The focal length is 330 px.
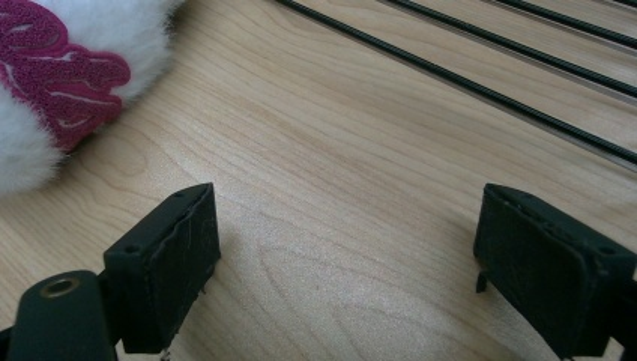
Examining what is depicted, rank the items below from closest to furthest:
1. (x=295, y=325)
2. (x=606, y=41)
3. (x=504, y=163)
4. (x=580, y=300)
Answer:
(x=580, y=300) < (x=295, y=325) < (x=504, y=163) < (x=606, y=41)

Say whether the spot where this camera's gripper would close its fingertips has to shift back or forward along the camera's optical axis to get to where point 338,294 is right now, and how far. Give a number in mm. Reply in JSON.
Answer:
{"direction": "back", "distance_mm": 18}

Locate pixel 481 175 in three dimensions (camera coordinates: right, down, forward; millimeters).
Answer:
(57, -2, 113)

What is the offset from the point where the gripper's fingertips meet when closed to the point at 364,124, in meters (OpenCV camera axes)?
(0.009, -0.028, 0.011)

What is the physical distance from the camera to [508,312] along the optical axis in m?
0.091

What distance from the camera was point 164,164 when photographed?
11.6cm

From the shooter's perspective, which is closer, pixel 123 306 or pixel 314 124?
pixel 123 306

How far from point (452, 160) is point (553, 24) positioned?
0.315 feet

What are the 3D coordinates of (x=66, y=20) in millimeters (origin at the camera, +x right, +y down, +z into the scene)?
(-79, -50, 102)

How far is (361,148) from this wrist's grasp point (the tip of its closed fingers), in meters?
0.020

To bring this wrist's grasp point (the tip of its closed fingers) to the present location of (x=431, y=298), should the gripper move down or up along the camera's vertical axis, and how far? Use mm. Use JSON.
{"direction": "down", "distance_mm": 27}

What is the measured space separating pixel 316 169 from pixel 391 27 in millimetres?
83

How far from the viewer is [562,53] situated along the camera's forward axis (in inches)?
5.57

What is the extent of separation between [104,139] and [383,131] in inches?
4.12

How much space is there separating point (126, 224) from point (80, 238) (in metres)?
0.014

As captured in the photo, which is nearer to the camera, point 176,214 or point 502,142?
point 176,214

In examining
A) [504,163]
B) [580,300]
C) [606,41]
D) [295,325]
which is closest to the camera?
[580,300]

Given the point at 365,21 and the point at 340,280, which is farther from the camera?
the point at 365,21

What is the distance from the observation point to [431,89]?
13.2cm

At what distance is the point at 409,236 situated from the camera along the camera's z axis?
0.335ft

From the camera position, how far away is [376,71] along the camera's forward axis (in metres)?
0.137

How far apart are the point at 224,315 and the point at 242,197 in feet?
0.120

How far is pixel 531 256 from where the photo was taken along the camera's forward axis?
0.223ft

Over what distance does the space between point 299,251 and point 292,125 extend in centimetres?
4.9

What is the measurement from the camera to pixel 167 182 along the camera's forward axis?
11.2 cm

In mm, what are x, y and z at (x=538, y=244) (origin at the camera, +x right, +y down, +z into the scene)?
(45, 13, 66)

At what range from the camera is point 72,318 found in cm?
5.1
